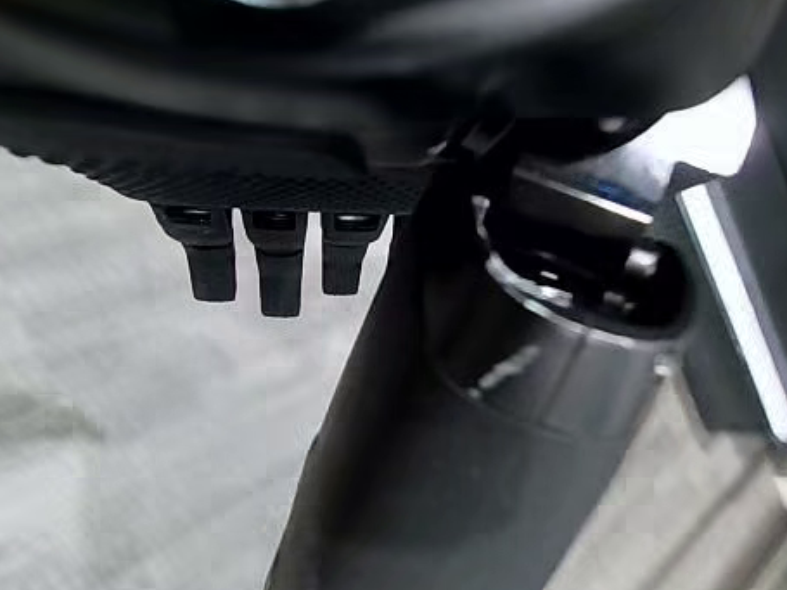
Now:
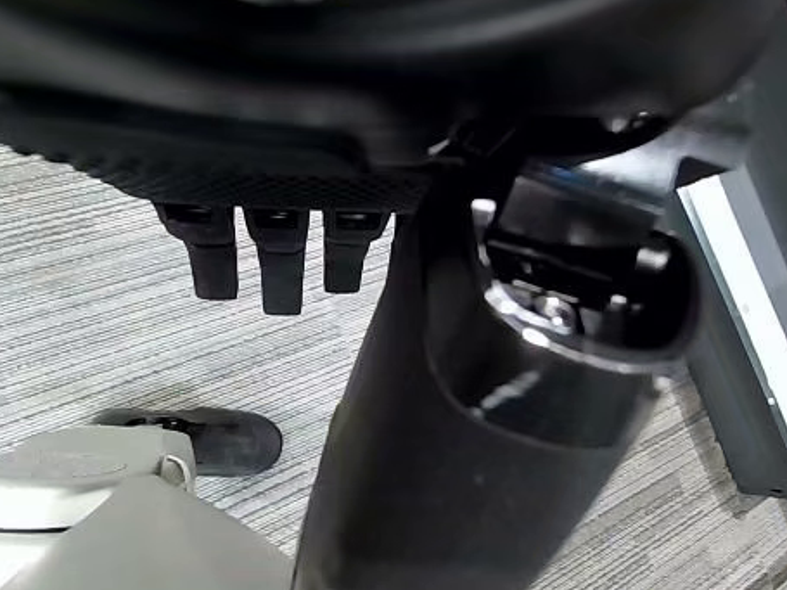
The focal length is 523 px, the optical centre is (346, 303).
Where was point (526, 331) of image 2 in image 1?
moved
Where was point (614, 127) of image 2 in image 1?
on the gripper
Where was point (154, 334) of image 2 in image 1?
[303, 338]
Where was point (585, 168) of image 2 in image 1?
moved
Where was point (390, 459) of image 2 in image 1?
on the gripper
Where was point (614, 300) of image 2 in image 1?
on the gripper
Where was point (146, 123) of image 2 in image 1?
on the gripper
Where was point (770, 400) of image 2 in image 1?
[736, 358]
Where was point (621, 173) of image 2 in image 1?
moved
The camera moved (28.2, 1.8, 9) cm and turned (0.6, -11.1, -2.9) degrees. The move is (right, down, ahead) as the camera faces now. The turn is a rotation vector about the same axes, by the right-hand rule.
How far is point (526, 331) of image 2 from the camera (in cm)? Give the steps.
Match in image 1: it moved, so can't triangulate
Estimated depth ≈ 6.1 cm
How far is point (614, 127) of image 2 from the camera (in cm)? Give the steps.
Match in image 1: it moves with the camera, so can't triangulate
Estimated depth ≈ 6.5 cm
